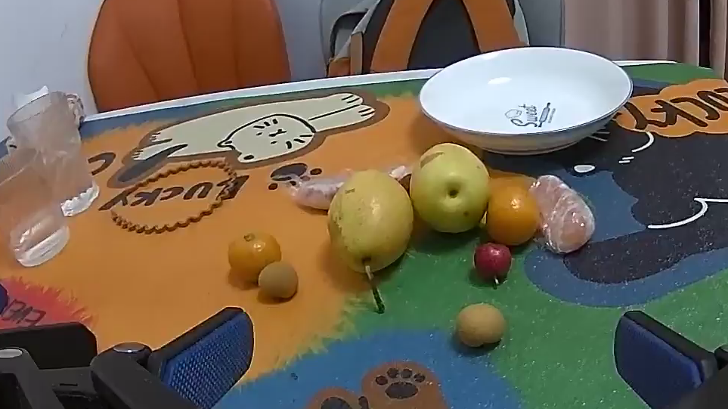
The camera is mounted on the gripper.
Prompt: Is the big yellow pear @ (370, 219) narrow enough for the fingers, given they open to 10 cm?
Response: yep

Prompt: To get to the backpack @ (442, 18), which way along the depth axis does the big yellow pear move, closer to the camera or farther from it?
Response: farther

Prompt: The backpack @ (442, 18) doesn't move. Which direction in the frame, up or down, does the big yellow pear have to travel to reach it?
Response: up

